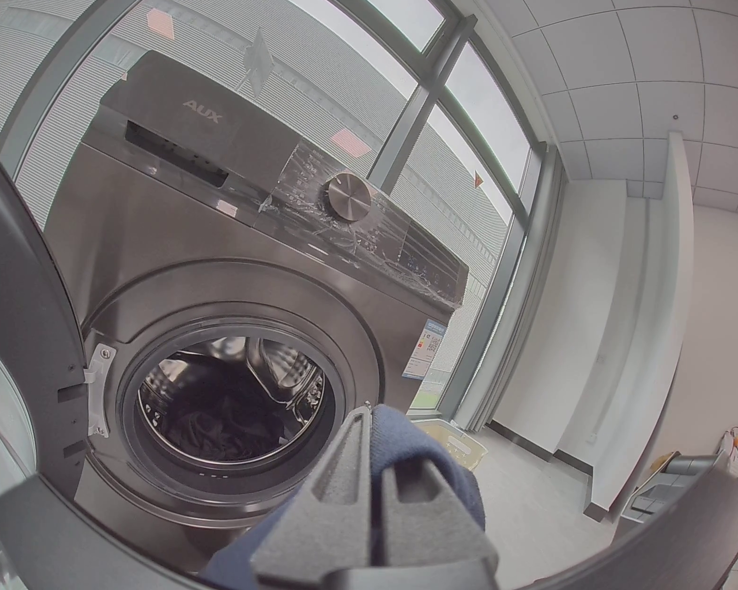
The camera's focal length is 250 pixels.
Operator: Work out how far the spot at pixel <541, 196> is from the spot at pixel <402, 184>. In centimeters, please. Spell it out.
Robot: one hundred sixty-nine centimetres
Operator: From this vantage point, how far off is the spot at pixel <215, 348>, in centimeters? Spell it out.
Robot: fifty centimetres
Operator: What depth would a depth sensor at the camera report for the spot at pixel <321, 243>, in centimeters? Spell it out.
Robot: twenty-eight centimetres
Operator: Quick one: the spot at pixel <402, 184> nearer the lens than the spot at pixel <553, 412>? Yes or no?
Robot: yes
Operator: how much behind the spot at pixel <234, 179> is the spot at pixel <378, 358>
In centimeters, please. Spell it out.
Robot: seventeen centimetres
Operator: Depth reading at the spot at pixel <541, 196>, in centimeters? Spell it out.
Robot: one hundred ninety-five centimetres
